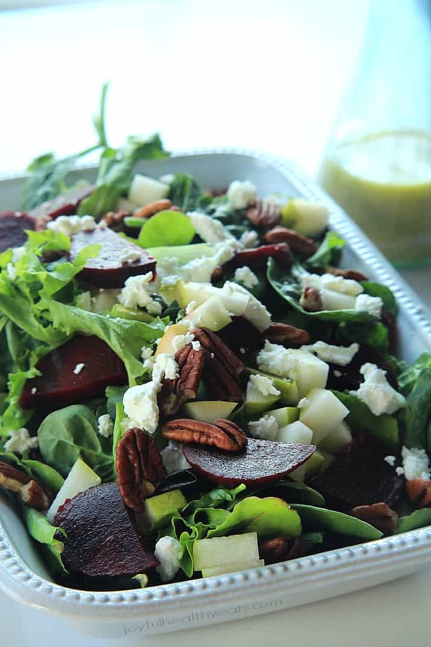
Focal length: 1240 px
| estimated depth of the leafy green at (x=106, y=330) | 52.3 cm |
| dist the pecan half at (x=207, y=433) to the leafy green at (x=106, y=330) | 7.2 cm |
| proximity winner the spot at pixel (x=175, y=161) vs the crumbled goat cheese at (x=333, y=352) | The crumbled goat cheese at (x=333, y=352) |
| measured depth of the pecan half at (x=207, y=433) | 48.2 cm |
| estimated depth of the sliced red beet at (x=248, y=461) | 48.0 cm |
